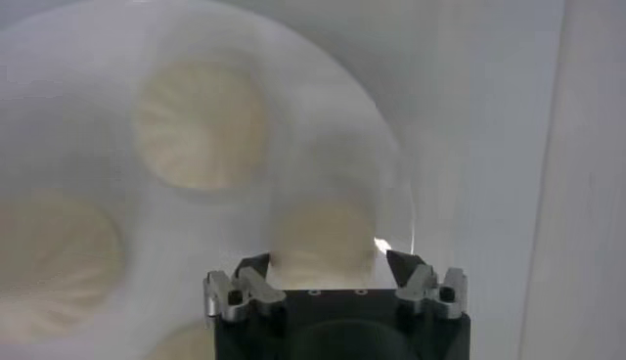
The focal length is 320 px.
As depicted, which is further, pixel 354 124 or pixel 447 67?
pixel 447 67

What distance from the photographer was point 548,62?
1.045 feet

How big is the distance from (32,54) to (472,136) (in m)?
0.321

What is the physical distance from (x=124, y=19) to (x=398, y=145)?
20.7 centimetres

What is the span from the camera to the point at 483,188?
0.994ft

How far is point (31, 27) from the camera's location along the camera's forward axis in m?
0.165

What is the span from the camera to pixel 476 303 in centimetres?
31.2

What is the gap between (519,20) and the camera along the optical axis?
0.303 meters

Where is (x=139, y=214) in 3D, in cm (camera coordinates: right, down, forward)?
(-11.4, 1.9, 20.7)

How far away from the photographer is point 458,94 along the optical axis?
286 millimetres

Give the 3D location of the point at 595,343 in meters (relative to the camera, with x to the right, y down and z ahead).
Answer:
(0.325, 0.183, 0.371)

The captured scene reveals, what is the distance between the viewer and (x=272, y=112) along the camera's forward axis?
0.225 metres

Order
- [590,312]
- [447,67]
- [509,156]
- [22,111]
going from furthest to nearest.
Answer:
[590,312] → [509,156] → [447,67] → [22,111]

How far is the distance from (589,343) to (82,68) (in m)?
0.544

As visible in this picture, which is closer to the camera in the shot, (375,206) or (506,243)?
(375,206)

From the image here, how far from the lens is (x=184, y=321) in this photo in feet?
0.724

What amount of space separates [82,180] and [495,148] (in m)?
0.333

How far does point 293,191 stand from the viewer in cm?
23.8

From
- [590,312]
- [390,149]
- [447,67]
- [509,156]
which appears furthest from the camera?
[590,312]

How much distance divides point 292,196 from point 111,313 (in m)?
0.141

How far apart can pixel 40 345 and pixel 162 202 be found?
110 millimetres

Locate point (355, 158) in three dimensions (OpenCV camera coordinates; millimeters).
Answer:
(30, -20, 245)
